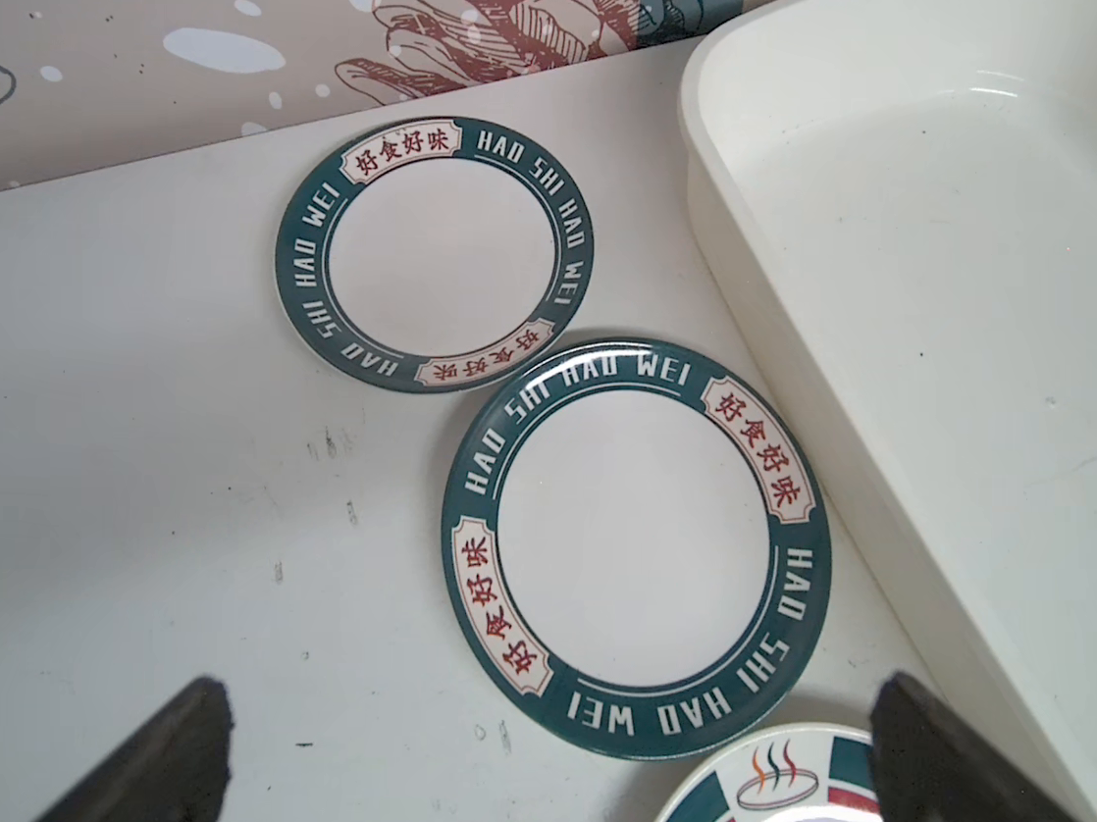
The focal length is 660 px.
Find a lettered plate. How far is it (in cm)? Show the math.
Location: (634, 510)
Opposite edges: (444, 567), (827, 530)
Apparent size = sqrt((827 - 444)**2 + (567 - 530)**2) = 385 px
Actual size ~ 17.8 cm
Depth = focal length * actual size / apparent size = 660 * 17.8 / 385 = 30.5 cm
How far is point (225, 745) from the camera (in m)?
0.095
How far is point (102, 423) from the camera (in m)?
0.339
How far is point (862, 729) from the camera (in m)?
0.284
